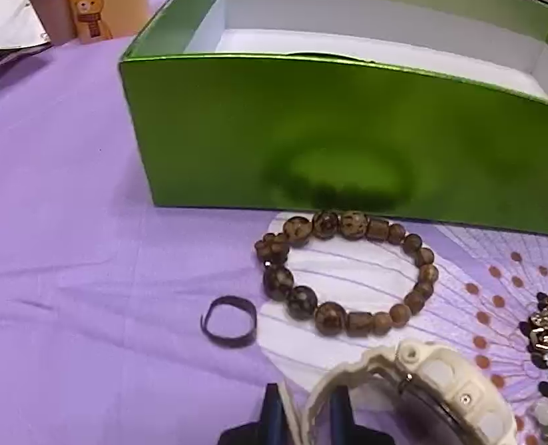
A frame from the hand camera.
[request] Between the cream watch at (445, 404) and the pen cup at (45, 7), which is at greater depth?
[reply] the pen cup
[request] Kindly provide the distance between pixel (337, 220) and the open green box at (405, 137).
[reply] ~0.045 meters
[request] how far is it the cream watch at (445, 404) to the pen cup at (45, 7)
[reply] ~0.400 meters
